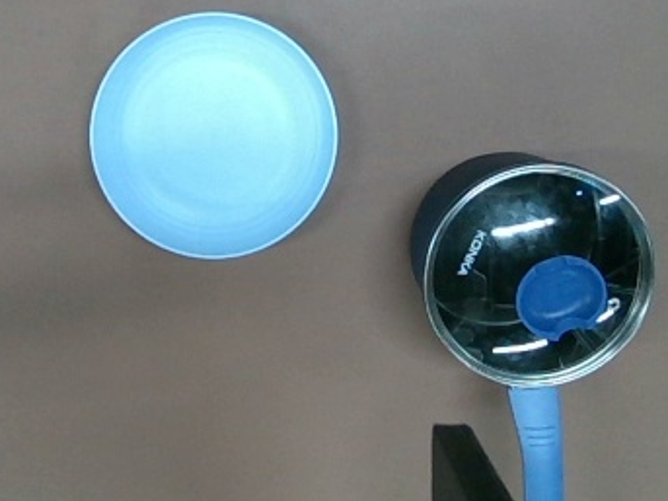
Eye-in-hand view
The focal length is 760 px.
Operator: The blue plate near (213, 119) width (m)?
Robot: 0.200 m.
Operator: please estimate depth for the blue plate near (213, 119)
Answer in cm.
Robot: 62.8 cm.
